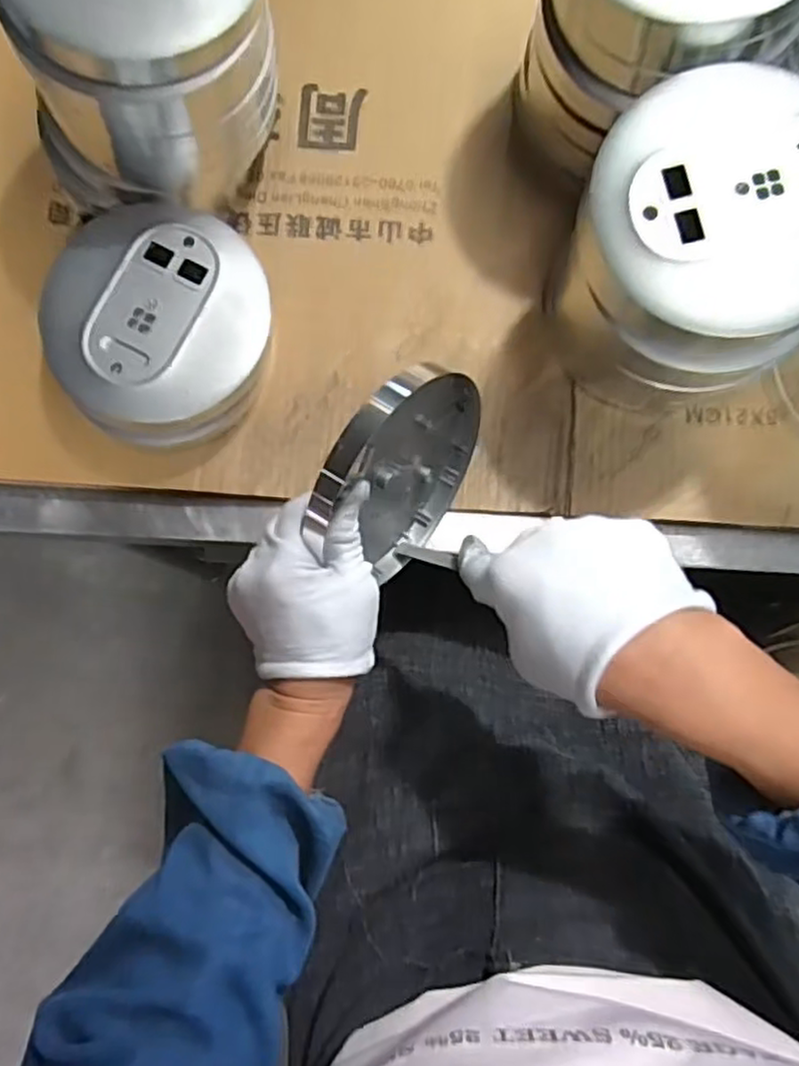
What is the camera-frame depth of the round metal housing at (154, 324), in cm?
42.8
